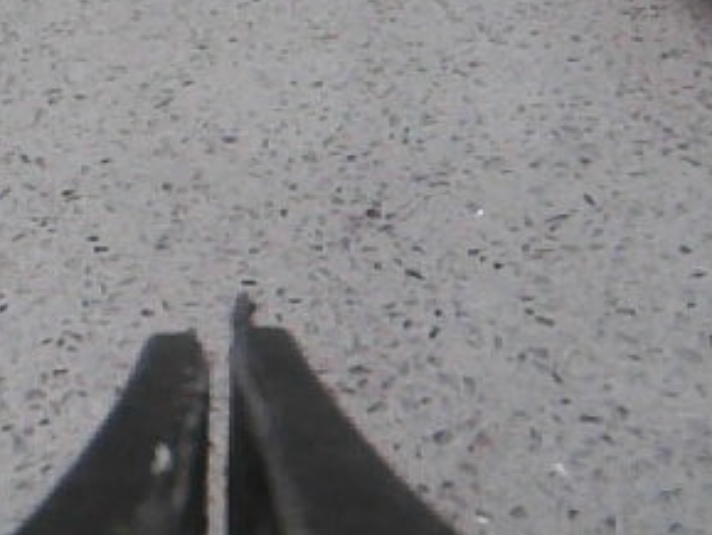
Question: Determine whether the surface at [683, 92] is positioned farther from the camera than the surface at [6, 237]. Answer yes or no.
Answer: yes

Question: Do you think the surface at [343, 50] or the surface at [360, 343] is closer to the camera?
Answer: the surface at [360, 343]

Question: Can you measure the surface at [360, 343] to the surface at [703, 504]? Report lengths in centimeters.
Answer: 5.3 cm

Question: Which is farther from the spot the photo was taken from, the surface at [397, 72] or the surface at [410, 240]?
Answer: the surface at [397, 72]

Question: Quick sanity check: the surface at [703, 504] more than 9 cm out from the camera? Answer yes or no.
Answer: yes

